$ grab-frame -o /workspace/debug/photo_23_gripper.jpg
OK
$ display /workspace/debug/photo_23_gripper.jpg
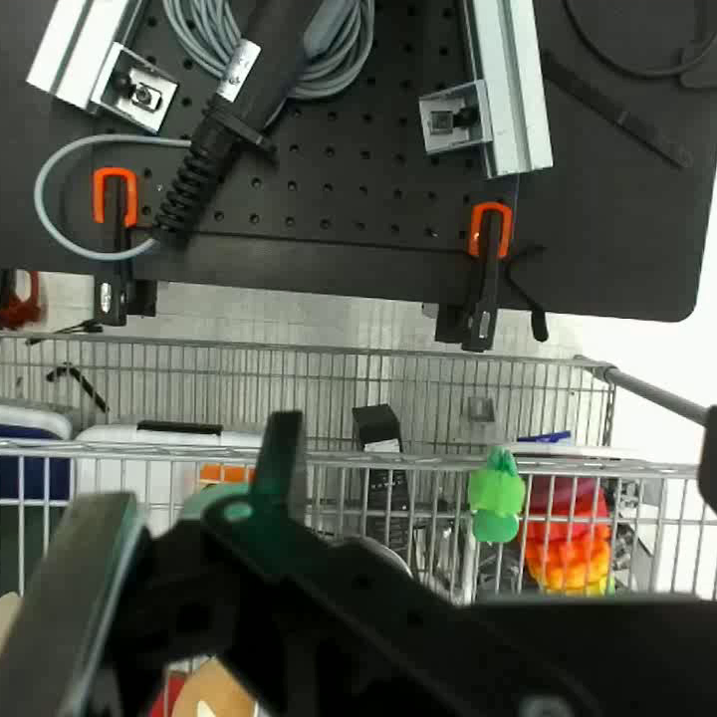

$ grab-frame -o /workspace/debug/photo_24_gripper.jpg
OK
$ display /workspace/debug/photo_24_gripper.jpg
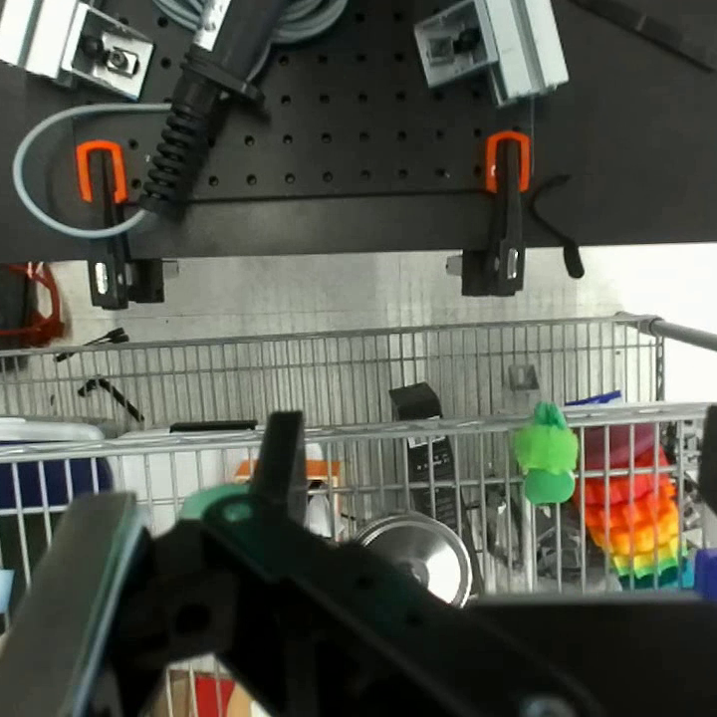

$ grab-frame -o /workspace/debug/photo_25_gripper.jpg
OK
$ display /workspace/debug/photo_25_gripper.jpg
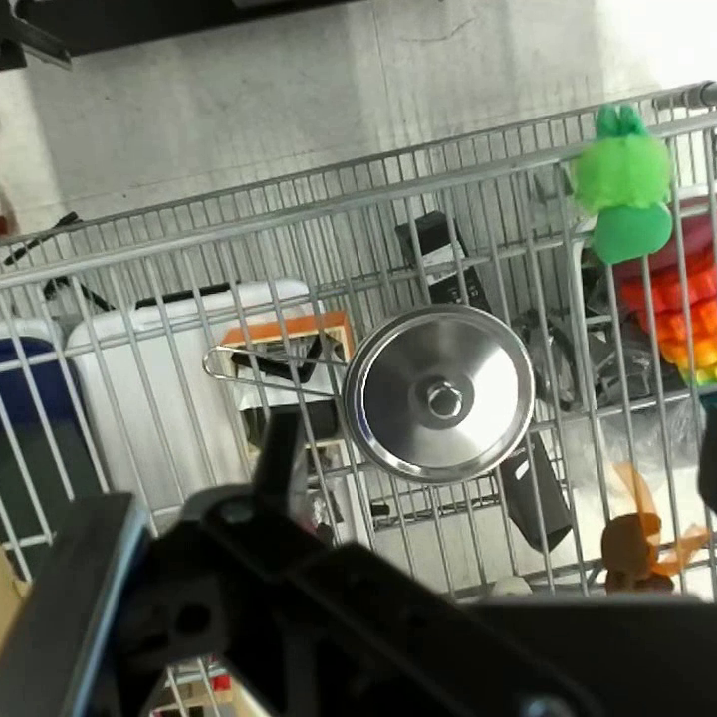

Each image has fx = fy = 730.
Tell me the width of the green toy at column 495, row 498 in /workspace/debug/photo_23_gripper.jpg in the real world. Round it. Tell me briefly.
Somewhere near 5 cm.
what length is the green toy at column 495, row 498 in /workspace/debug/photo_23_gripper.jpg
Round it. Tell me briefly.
Somewhere around 8 cm.
